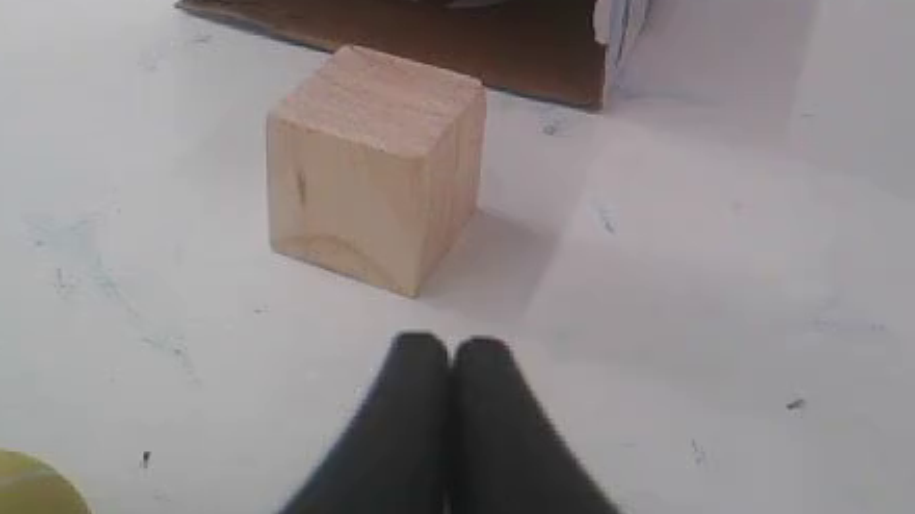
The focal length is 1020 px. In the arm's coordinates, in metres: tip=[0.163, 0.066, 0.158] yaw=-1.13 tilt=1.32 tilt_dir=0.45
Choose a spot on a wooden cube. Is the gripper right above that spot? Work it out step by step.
Wooden cube: at (377, 142)
Spot straight below the gripper: below the picture
Error right in the picture ≈ -0.022 m
Error up in the picture ≈ 0.197 m
Picture right, in the arm's axes = (cos(yaw), sin(yaw)) = (cos(-1.13), sin(-1.13)) = (0.427, -0.904)
Picture up, in the arm's axes = (-sin(yaw), cos(yaw)) = (0.904, 0.427)
Move = error right × picture right + error up × picture up = -0.022 × (0.427, -0.904) + 0.197 × (0.904, 0.427) = (0.169, 0.104) m
Target = tip + move = (0.163, 0.066) + (0.169, 0.104) = (0.332, 0.170) m
Length of the move = √(0.169² + 0.104²) = 0.198 m
Lined up (within 0.02 m)? 0.198 ≥ 0.02, so no
